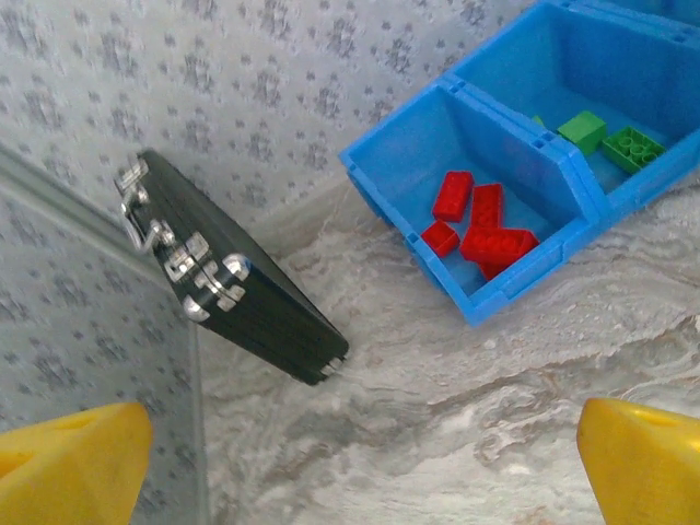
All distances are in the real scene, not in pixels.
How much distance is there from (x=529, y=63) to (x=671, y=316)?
12.89 inches

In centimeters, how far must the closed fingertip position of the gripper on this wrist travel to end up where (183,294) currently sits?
28.5

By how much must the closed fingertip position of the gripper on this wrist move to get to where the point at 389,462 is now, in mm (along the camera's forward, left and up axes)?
(321, -32, -158)

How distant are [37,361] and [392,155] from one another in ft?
1.48

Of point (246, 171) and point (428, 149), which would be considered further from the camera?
point (246, 171)

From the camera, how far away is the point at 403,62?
593mm

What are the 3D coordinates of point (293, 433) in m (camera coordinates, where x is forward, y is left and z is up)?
(0.475, 0.069, -0.189)

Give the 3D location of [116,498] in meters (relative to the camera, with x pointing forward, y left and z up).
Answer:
(0.082, 0.046, -0.046)

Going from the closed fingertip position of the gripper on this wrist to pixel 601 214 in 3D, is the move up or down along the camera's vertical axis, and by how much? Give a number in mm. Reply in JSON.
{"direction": "up", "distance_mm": 78}

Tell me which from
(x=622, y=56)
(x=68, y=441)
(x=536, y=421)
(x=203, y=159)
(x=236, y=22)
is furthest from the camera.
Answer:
(x=203, y=159)

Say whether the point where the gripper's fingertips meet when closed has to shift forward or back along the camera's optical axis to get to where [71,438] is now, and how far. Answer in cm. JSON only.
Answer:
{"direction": "back", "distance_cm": 2.0}

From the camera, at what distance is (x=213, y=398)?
55.3 cm

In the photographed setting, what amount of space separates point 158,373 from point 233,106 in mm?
381

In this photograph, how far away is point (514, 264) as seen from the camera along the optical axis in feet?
1.31

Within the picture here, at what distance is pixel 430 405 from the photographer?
425mm

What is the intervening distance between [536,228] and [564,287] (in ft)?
0.24

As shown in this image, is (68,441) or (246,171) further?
(246,171)

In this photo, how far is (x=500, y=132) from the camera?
0.42m

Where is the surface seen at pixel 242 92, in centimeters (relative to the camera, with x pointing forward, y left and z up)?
(55.9, 14.8, 22.3)

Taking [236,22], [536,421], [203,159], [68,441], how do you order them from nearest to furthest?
[68,441] < [536,421] < [236,22] < [203,159]

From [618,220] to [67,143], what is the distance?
642 millimetres

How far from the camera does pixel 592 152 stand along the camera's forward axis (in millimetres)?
477

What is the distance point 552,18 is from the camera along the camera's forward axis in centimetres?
48.2

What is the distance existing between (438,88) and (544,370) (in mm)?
325

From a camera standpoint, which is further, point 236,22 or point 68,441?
point 236,22

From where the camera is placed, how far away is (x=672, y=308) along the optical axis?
1.222ft

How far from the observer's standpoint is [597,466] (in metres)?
0.09
